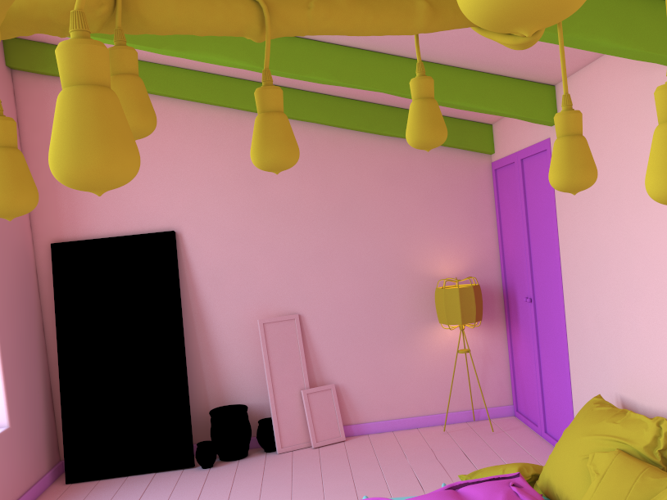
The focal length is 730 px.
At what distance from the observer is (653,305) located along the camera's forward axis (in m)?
4.14

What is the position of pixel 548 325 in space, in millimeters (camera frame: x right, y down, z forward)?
(1815, 635, 6037)

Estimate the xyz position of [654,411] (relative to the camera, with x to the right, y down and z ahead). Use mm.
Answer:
(1922, 966, 4239)

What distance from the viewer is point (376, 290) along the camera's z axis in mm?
7187

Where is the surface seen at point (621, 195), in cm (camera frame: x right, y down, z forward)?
(178, -33, 443)

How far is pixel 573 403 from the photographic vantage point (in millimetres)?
5581

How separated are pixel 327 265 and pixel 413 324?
3.42ft

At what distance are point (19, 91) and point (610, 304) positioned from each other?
18.4 feet

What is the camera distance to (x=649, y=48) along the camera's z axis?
3538 millimetres

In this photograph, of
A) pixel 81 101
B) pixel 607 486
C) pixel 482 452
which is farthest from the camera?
pixel 482 452

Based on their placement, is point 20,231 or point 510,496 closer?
point 510,496

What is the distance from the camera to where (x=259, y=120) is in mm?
1493

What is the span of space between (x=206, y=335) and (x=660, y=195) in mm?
6403

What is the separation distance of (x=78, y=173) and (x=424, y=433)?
654cm

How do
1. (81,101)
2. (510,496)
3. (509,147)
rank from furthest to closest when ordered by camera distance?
1. (509,147)
2. (510,496)
3. (81,101)

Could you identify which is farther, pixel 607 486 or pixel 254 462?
pixel 254 462

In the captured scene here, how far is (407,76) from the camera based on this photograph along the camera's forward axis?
17.4ft

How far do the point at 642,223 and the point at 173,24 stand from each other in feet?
11.4

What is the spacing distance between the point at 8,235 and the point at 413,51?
3836 mm

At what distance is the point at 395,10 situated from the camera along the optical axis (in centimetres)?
165

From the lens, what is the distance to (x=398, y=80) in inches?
209

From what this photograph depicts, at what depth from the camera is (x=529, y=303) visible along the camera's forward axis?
6.42m

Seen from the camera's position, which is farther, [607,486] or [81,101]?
[607,486]
